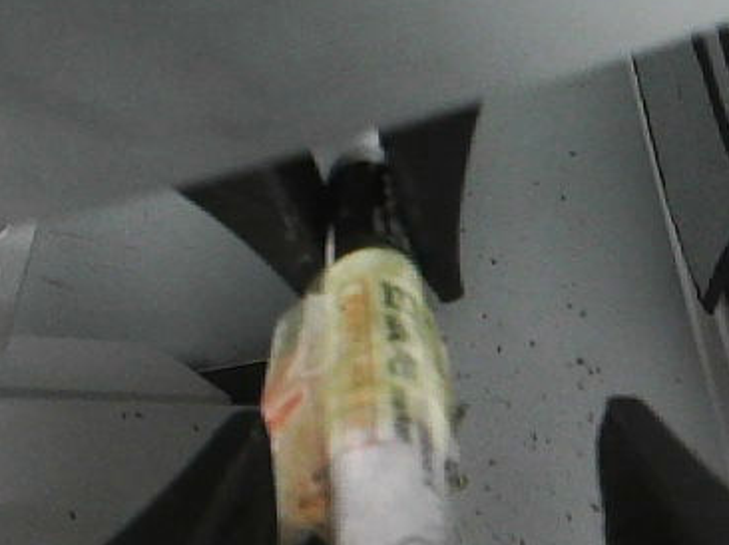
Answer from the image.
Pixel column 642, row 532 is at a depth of 95 mm.
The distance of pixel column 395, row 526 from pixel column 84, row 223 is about 1200 mm.
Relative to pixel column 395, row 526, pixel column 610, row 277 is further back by 990 mm.
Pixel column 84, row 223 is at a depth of 1258 mm.
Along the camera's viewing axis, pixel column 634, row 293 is 1093 mm out.
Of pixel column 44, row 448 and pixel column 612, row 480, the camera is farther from pixel column 44, row 448.
